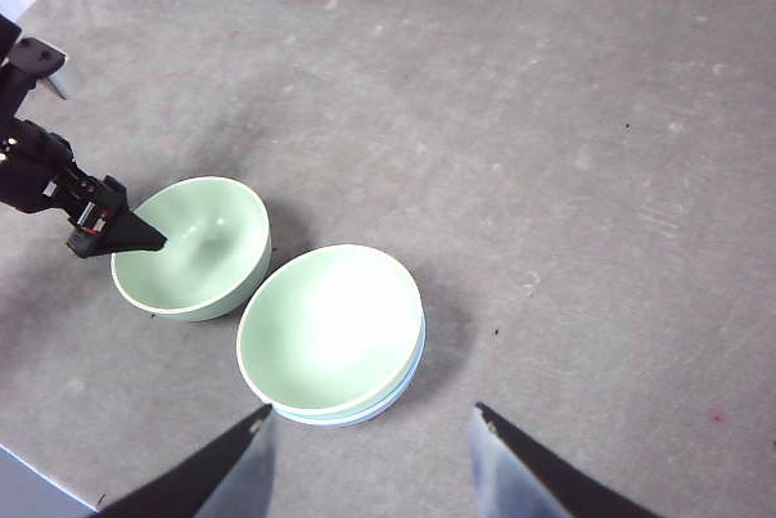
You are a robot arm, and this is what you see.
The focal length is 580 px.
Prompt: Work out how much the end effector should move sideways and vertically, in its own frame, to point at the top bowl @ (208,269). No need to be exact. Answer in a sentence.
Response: It's 15 cm left and 8 cm down in the gripper's frame.

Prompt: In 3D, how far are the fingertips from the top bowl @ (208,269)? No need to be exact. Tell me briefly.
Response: roughly 42 cm

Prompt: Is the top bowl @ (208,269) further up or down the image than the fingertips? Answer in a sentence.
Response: In the image, the top bowl @ (208,269) appears further up.

